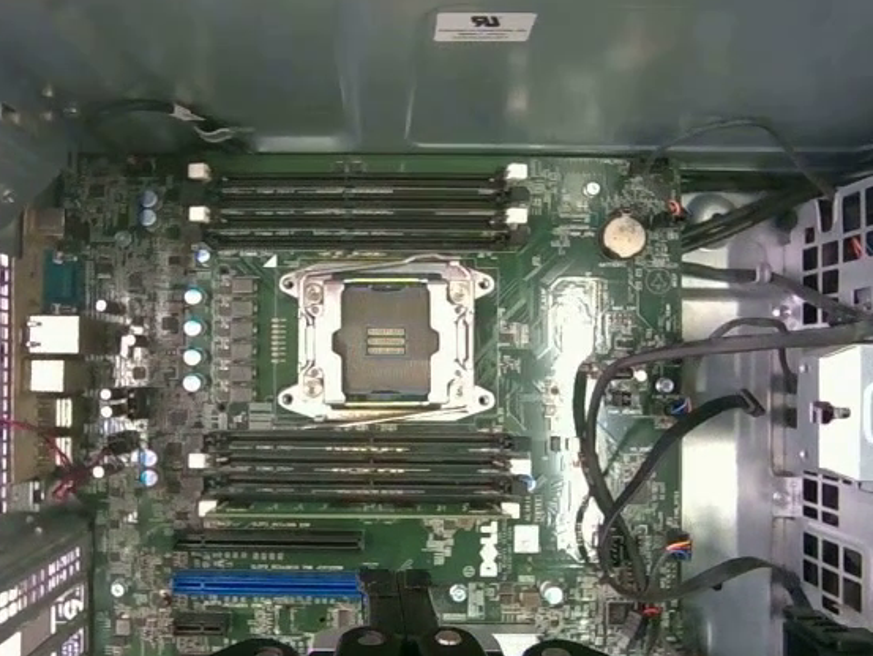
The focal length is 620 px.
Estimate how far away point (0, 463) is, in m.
0.266
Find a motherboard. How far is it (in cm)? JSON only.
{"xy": [330, 350], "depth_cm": 30.0}
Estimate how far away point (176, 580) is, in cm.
29.5
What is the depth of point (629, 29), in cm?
18.9
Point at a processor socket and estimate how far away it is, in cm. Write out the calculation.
Pixel: (384, 326)
Edges: (299, 341), (472, 341)
Size in the image = 472 − 299 = 173 px
Physical size ≈ 8.4 cm
Depth = focal length × physical size / size in the image = 620 × 8.4 / 173 = 30.1 cm
